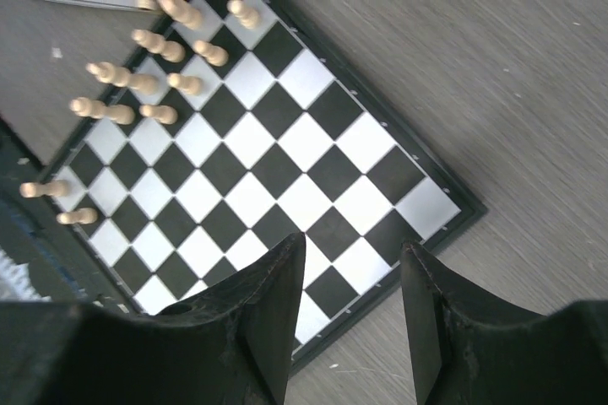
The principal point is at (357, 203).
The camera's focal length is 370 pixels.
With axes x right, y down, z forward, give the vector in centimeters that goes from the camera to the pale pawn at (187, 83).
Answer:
-14.4, -10.1, 30.7
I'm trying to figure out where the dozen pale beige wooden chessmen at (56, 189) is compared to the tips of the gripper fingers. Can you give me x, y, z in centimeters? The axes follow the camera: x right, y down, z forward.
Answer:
-29.0, -3.1, 20.2
